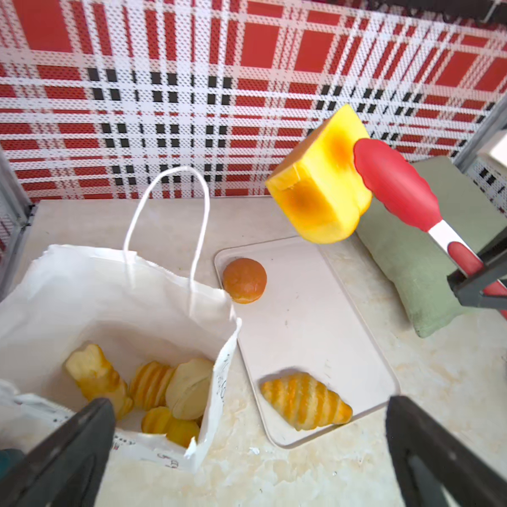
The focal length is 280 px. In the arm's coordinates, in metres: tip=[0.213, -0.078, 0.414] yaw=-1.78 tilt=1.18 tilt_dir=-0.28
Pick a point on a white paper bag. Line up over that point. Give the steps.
White paper bag: at (90, 294)
Going straight down, the gripper lands at: (201, 485)
Offset right in the image ≈ -0.162 m
Offset up in the image ≈ 0.166 m
Image right, in the arm's axes = (cos(yaw), sin(yaw)) = (cos(-1.78), sin(-1.78)) = (-0.208, -0.978)
Image up, in the arm's axes = (-sin(yaw), cos(yaw)) = (0.978, -0.208)
Move = offset right × image right + offset up × image up = -0.162 × (-0.208, -0.978) + 0.166 × (0.978, -0.208) = (0.196, 0.124) m
Goal = tip + move = (0.213, -0.078) + (0.196, 0.124) = (0.409, 0.046) m
Length of the move = √(0.196² + 0.124²) = 0.232 m
Lined up to begin with (within 0.02 m)? 0.232 ≥ 0.02, so no
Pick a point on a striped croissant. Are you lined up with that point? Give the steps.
Striped croissant: at (312, 407)
Going straight down, the gripper lands at: (201, 485)
Offset right in the image ≈ 0.160 m
Offset up in the image ≈ 0.089 m
Image right, in the arm's axes = (cos(yaw), sin(yaw)) = (cos(-1.78), sin(-1.78)) = (-0.208, -0.978)
Image up, in the arm's axes = (-sin(yaw), cos(yaw)) = (0.978, -0.208)
Move = offset right × image right + offset up × image up = 0.160 × (-0.208, -0.978) + 0.089 × (0.978, -0.208) = (0.054, -0.175) m
Goal = tip + move = (0.213, -0.078) + (0.054, -0.175) = (0.267, -0.253) m
Length of the move = √(0.054² + (-0.175)²) = 0.183 m
Lined up (within 0.02 m)? 0.183 ≥ 0.02, so no
